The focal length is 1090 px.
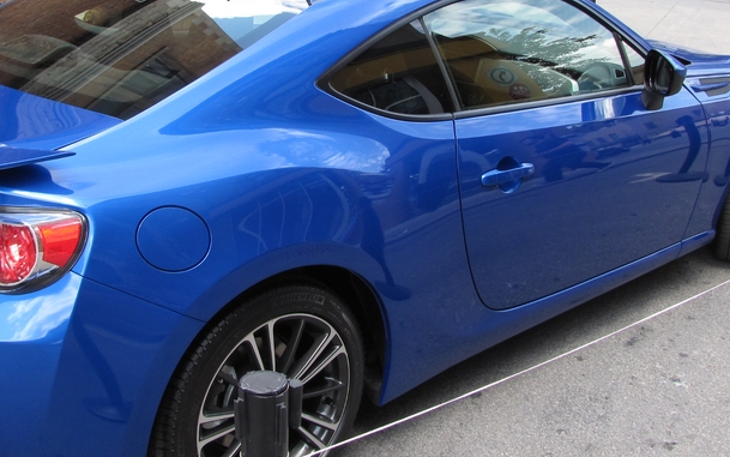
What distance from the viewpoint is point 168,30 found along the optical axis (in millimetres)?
3260

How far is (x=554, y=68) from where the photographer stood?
400 centimetres

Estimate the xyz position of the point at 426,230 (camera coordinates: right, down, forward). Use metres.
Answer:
(0.18, 0.01, 3.31)

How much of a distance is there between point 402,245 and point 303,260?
1.32ft

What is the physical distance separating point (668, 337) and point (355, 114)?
81.2 inches

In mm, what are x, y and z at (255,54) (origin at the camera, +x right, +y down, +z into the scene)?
(-311, -495, 3083)

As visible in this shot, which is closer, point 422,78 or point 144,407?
point 144,407

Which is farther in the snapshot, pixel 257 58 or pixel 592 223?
pixel 592 223

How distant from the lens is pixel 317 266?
309 centimetres

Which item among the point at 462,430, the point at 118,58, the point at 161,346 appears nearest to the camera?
the point at 161,346

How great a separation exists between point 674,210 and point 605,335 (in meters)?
0.58

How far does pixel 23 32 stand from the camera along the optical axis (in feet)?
11.5

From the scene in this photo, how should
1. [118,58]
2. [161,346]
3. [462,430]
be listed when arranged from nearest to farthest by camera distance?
[161,346] < [118,58] < [462,430]

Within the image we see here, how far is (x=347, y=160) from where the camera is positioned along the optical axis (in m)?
3.11

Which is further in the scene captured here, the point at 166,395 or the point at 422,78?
the point at 422,78

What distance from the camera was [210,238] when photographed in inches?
107

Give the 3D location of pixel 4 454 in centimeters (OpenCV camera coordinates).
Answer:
(-87, 55, 259)

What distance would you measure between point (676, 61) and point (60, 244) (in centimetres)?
298

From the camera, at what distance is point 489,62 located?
374cm

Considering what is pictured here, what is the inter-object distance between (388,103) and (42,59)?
1073mm

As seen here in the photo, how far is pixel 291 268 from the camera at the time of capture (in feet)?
9.62

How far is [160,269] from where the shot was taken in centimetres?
264

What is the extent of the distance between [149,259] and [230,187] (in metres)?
0.31
